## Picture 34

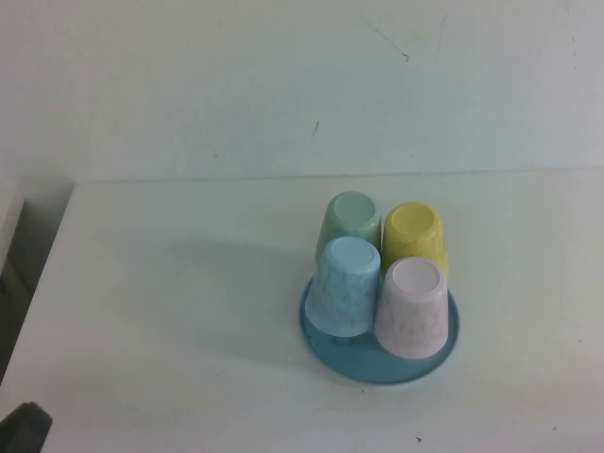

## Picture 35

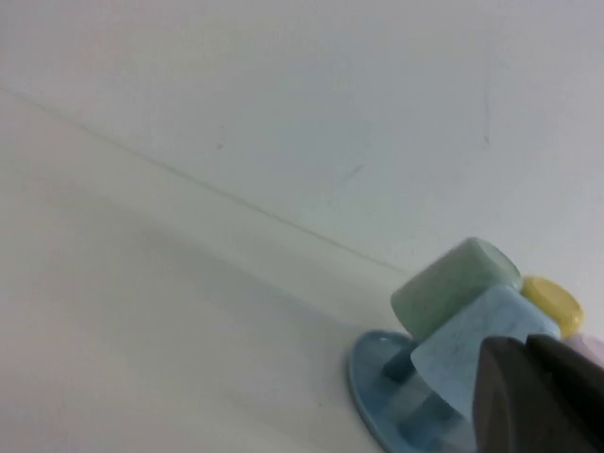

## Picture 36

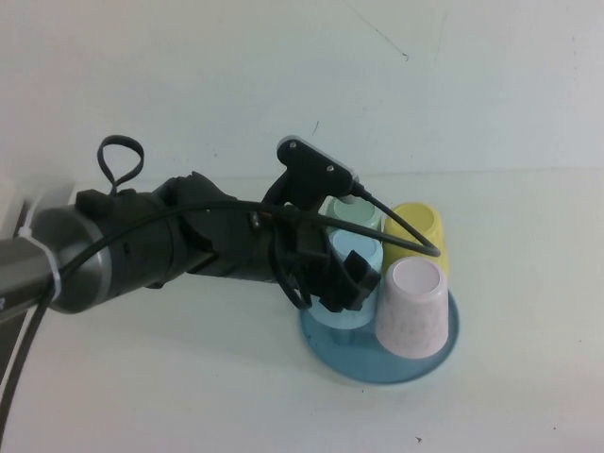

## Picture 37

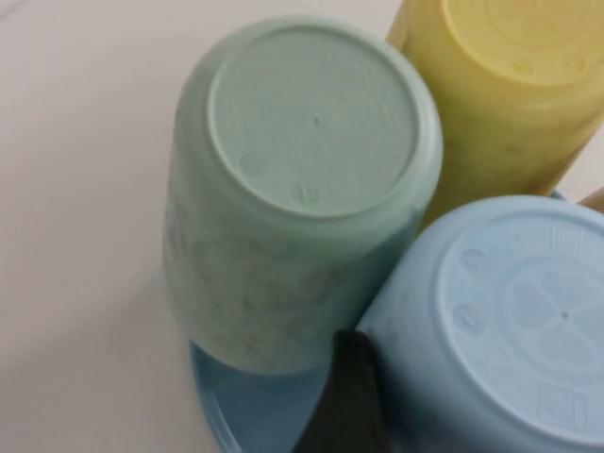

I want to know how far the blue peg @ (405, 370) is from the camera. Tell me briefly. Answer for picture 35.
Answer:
Looks like 509 mm.
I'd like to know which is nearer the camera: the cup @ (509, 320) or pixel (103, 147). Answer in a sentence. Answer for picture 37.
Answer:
The cup @ (509, 320) is closer to the camera.
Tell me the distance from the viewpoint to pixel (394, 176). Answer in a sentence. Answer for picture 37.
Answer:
The depth is 123 mm.
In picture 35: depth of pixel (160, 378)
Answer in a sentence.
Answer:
The camera is 371 mm from pixel (160, 378).
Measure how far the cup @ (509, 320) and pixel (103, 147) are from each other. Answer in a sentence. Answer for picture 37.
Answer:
The distance is about 254 mm.
